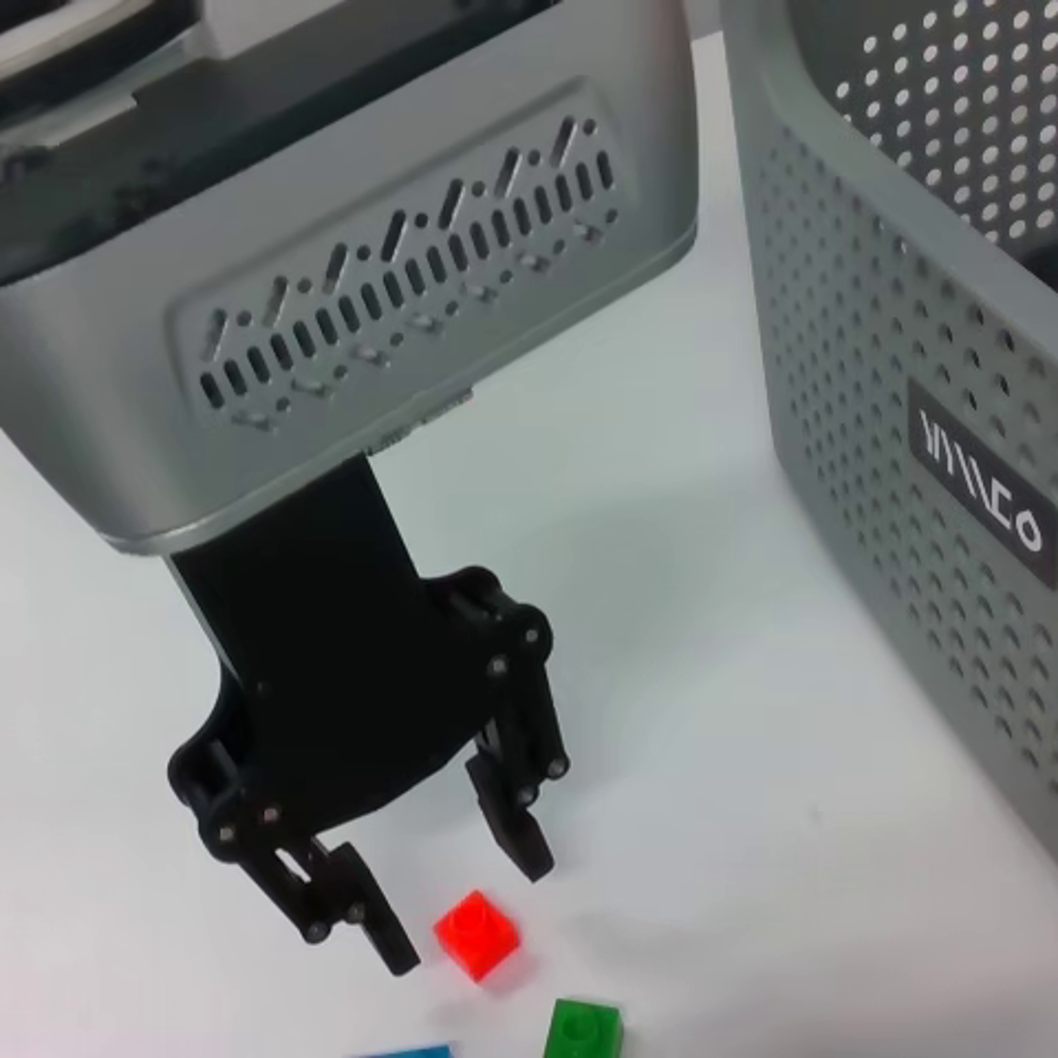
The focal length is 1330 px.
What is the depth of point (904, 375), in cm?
29.6
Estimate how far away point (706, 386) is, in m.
0.48
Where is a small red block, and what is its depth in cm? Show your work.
Position in the image: (472, 931)
Edge pixels: (455, 909), (500, 960)
Span in pixels = √((500 − 455)² + (960 − 909)²) = 68 px
Real span ≈ 1.7 cm
Depth = focal length × real span ÷ span in pixels = 1330 × 1.7 ÷ 68 = 33.2 cm
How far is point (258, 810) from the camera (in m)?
0.26
